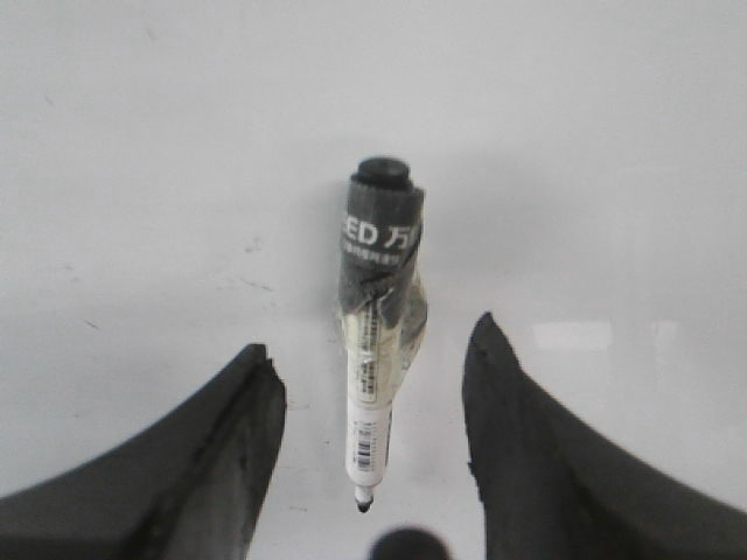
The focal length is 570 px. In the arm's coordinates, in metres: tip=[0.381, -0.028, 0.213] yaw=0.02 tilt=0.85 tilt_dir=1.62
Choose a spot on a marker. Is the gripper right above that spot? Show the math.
Marker: at (382, 298)
Spot straight below the gripper: (371, 477)
Offset right in the picture ~ 0.002 m
Offset up in the picture ~ 0.035 m
Picture right, in the arm's axes = (cos(yaw), sin(yaw)) = (cos(0.02), sin(0.02)) = (1.000, 0.020)
Picture up, in the arm's axes = (-sin(yaw), cos(yaw)) = (-0.020, 1.000)
Move = offset right * picture right + offset up * picture up = 0.002 * (1.000, 0.020) + 0.035 * (-0.020, 1.000) = (0.001, 0.035) m
New position = tip + move = (0.381, -0.028) + (0.001, 0.035) = (0.382, 0.007) m
Distance to move = sqrt(0.001**2 + 0.035**2) = 0.035 m
Lined up (within 0.02 m)? 0.035 >= 0.02, so no
